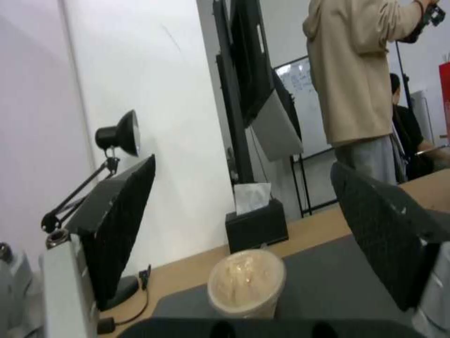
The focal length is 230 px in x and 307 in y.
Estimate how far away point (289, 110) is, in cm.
199.2
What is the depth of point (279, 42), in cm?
313.7
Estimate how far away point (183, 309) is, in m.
0.556
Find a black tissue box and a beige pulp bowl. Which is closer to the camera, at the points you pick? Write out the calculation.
Black tissue box: pixel (260, 226), depth ≈ 74.6 cm
Beige pulp bowl: pixel (246, 283), depth ≈ 50.0 cm
Compare the depths: 50.0 < 74.6
Closer: beige pulp bowl
